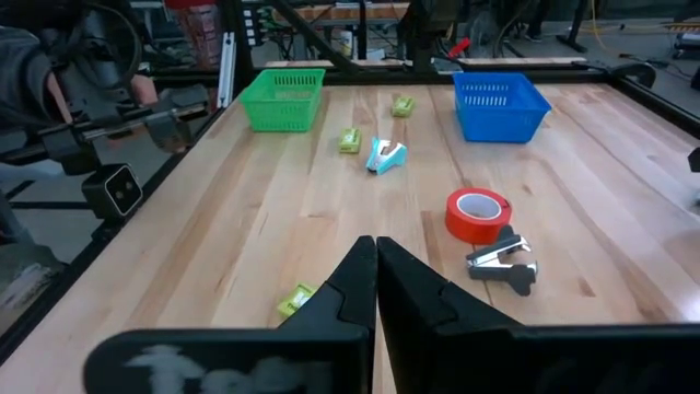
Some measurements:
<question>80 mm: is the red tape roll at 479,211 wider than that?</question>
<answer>Nope.</answer>
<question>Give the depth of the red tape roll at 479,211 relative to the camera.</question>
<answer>Estimated at 35.5 cm.</answer>
